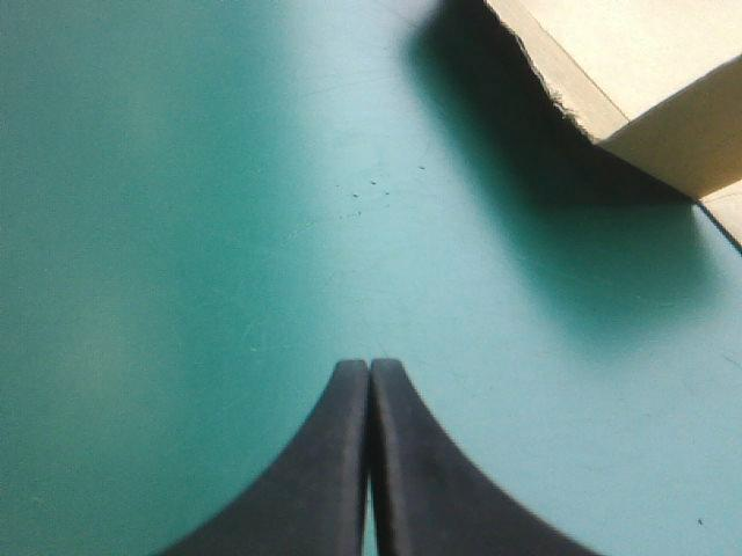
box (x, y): (649, 81)
